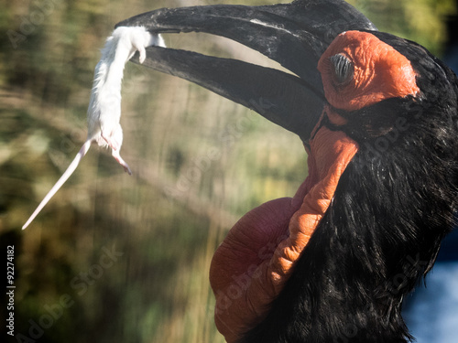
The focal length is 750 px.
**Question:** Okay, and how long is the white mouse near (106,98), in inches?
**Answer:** 7.3

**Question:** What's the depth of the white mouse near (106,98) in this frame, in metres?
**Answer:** 0.593

